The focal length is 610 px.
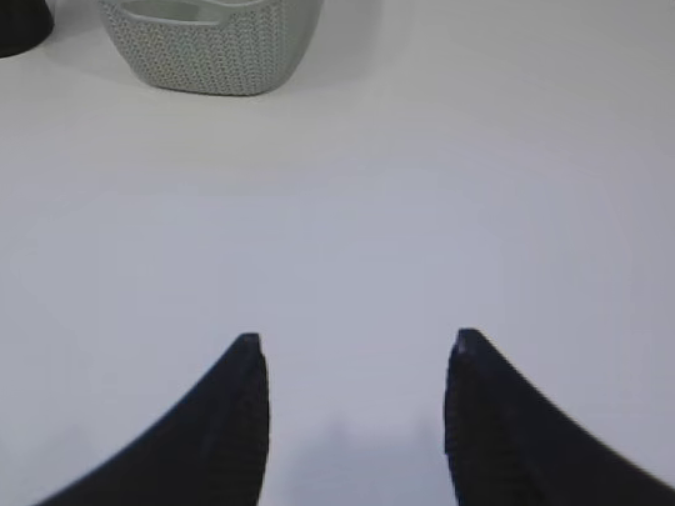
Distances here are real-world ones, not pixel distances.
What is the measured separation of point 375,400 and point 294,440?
4.9cm

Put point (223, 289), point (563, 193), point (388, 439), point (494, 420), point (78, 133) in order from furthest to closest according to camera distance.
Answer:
1. point (78, 133)
2. point (563, 193)
3. point (223, 289)
4. point (388, 439)
5. point (494, 420)

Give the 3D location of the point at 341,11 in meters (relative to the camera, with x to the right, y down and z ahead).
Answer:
(0.004, -0.222, 0.555)

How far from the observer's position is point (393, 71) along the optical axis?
507mm

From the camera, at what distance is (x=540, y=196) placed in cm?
42.6

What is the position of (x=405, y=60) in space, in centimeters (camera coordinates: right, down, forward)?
(5.8, -16.4, 51.4)

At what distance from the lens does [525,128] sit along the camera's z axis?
46.5 centimetres

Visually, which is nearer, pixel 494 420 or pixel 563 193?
pixel 494 420

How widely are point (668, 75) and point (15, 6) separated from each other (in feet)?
1.759

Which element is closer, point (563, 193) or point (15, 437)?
point (15, 437)

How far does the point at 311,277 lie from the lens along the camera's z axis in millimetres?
393

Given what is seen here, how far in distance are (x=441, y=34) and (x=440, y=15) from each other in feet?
0.092

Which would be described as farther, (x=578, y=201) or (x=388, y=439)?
(x=578, y=201)

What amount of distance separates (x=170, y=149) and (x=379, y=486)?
0.281 m

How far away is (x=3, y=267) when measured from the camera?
15.83 inches

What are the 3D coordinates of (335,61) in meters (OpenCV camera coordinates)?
(-0.002, -0.163, 0.514)

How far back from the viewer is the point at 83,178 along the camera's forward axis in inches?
17.51

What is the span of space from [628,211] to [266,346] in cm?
26.0

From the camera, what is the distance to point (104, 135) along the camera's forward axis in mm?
468

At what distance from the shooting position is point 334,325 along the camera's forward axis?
14.67 inches

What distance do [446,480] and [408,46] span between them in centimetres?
35.9

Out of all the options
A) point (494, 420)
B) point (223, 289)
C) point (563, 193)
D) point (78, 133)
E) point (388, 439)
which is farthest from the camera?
point (78, 133)

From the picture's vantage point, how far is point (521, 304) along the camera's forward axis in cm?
37.7
